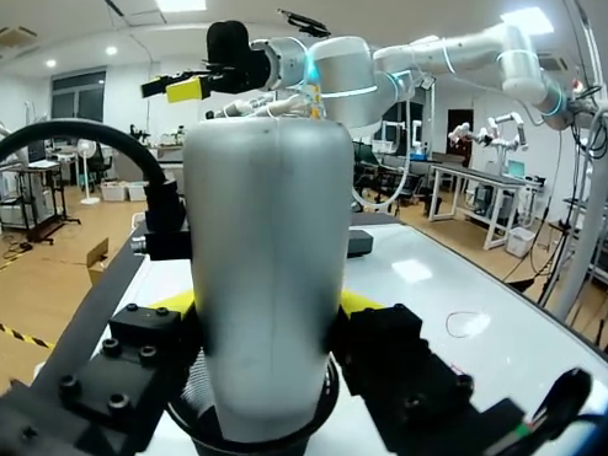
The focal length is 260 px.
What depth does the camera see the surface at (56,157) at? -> 166.7cm.
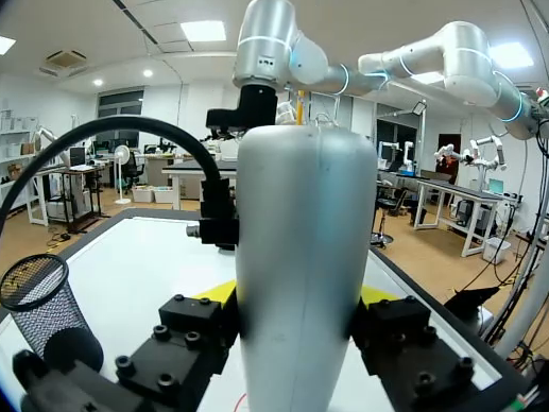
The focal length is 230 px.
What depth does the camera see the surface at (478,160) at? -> 217.3cm.
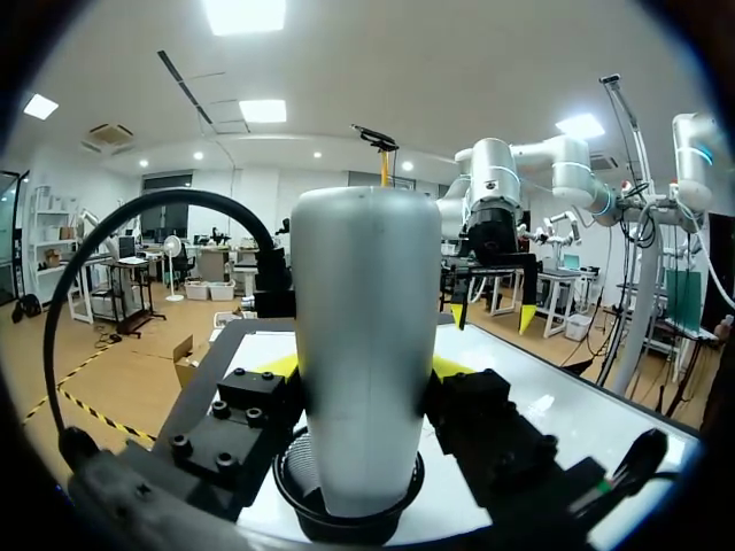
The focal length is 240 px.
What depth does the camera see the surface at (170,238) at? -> 282.8cm.
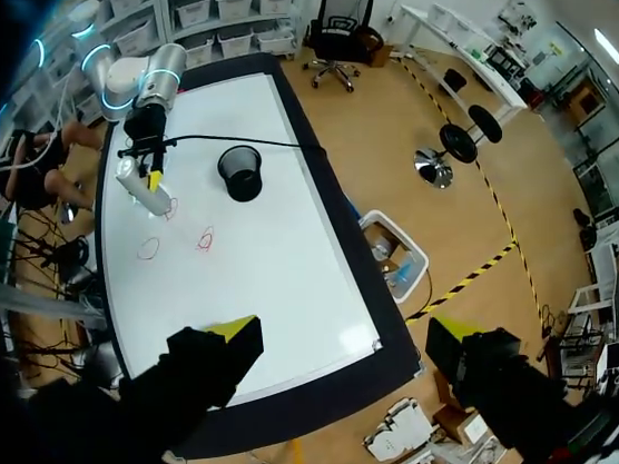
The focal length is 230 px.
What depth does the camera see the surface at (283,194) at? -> 52.9cm.
